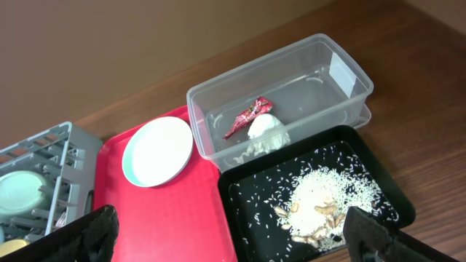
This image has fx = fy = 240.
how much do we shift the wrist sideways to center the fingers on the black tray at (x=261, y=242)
The arm's lateral step to align the jaws with the black tray at (x=261, y=242) is 0.050 m right.
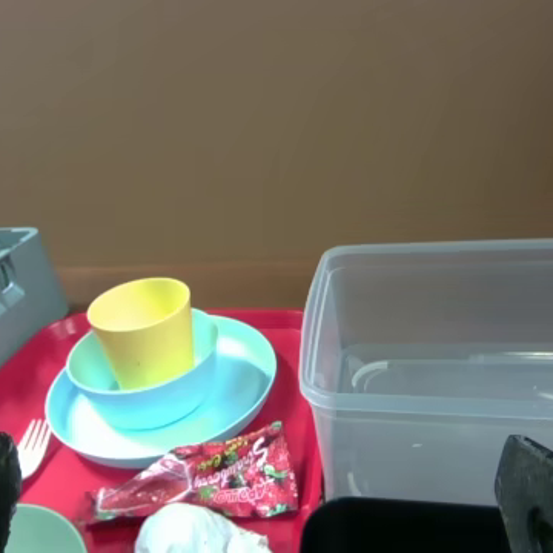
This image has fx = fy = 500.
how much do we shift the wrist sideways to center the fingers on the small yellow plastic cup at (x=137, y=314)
The arm's lateral step to align the jaws with the small yellow plastic cup at (x=137, y=314) is 0.092 m left.
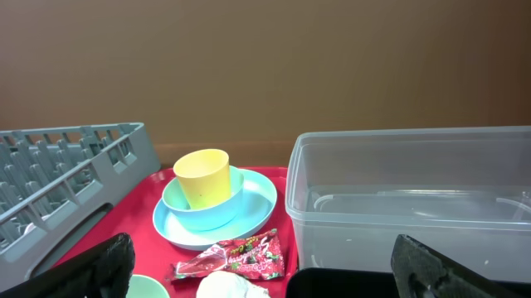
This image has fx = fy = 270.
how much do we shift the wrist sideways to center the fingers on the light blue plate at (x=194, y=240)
The arm's lateral step to align the jaws with the light blue plate at (x=194, y=240) is 0.090 m left.
